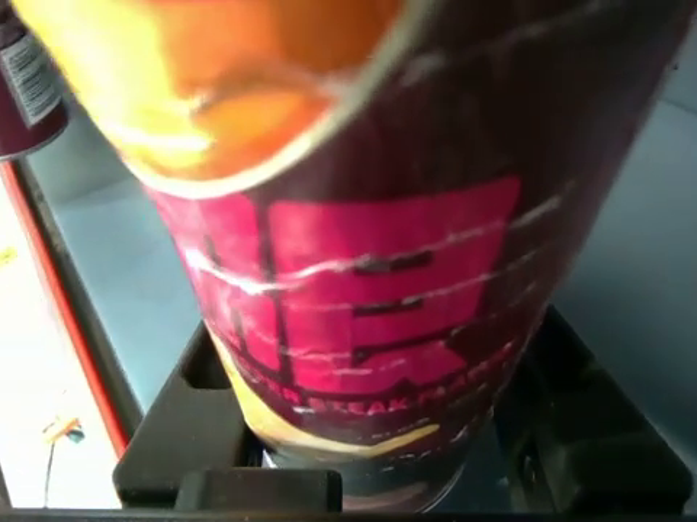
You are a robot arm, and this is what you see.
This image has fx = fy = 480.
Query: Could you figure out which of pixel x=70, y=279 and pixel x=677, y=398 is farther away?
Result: Pixel x=70, y=279.
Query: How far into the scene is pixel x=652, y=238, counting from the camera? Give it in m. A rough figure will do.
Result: 0.20 meters.
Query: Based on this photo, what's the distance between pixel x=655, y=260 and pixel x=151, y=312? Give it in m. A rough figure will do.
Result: 0.21 meters.
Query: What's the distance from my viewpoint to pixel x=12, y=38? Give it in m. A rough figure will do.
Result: 0.19 meters.
